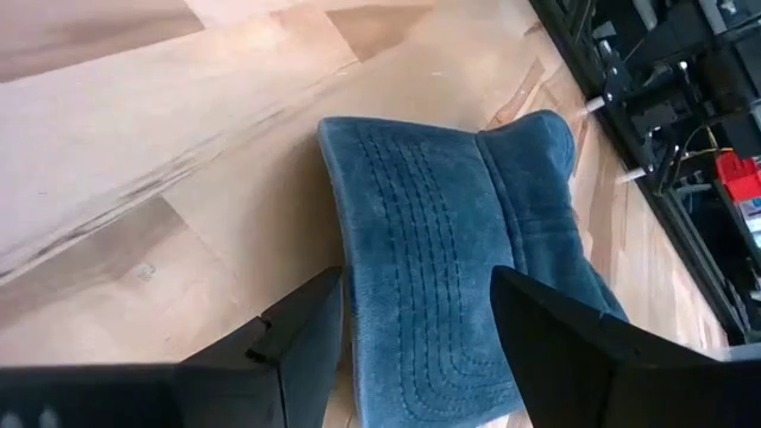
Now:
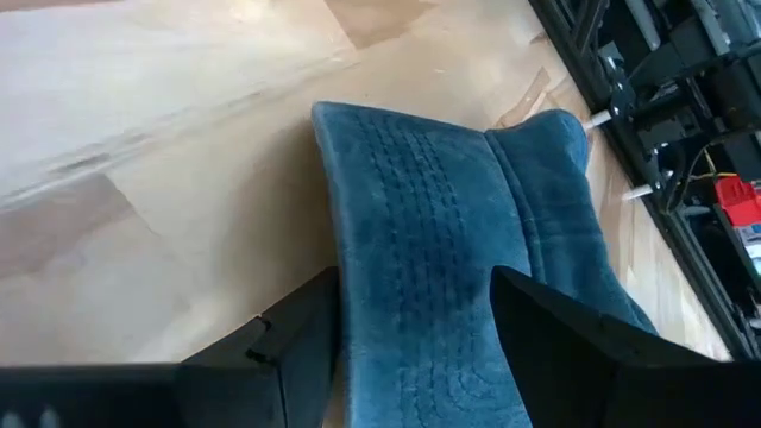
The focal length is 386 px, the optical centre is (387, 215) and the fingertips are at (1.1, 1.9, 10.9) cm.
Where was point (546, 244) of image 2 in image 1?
[527, 241]
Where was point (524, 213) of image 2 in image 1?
[509, 214]
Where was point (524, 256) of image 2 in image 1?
[508, 253]
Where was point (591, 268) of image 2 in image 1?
[567, 261]
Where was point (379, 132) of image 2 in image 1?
[378, 148]
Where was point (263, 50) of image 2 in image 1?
[279, 73]
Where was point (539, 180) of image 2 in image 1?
[522, 183]
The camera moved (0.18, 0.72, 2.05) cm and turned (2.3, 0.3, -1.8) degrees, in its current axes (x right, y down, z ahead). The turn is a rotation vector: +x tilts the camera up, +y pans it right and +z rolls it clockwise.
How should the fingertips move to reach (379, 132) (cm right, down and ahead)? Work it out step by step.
Same point in image 1: (378, 148)
Lens distortion: small
Corrected for the turn = (378, 148) rotated by (-2.3, -0.3, 1.8) degrees = (378, 164)
Disparity in y = 164 - 132 = 32 px
Pixels from centre = 164 - 215 = -51 px
Depth = (focal length · move down - pixels from centre · move ahead) / disparity = (386 · 0.72 - (-51) · 2.05) / 32 = (277.92 - (-104.55)) / 32 = 382.47 / 32 = 12.0 cm
Right of the camera = (x - centre x) · depth / focal length = (379 - 387) · 12.0 / 386 = -0.2 cm
Down from the camera = (y - centre y) · depth / focal length = (132 - 215) · 12.0 / 386 = -2.6 cm
Offset = (right, down, depth) - fingertips = (-0.2, -2.6, 12.0) - (1.1, 1.9, 10.9) = (-1.3, -4.5, 1.1) cm
If I closed now, would that point be between the fingertips? no
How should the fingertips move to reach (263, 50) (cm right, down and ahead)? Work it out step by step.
Same point in image 1: (279, 73)
Lens distortion: small
Corrected for the turn = (279, 73) rotated by (-2.3, -0.3, 1.8) degrees = (283, 87)
Disparity in y = 87 - 50 = 37 px
Pixels from centre = 87 - 215 = -128 px
Depth = (focal length · move down - pixels from centre · move ahead) / disparity = (386 · 0.72 - (-128) · 2.05) / 37 = (277.92 - (-262.4)) / 37 = 540.32 / 37 = 14.6 cm
Right of the camera = (x - centre x) · depth / focal length = (263 - 387) · 14.6 / 386 = -4.7 cm
Down from the camera = (y - centre y) · depth / focal length = (50 - 215) · 14.6 / 386 = -6.2 cm
Offset = (right, down, depth) - fingertips = (-4.7, -6.2, 14.6) - (1.1, 1.9, 10.9) = (-5.8, -8.1, 3.7) cm
If I closed now, would that point be between the fingertips? no
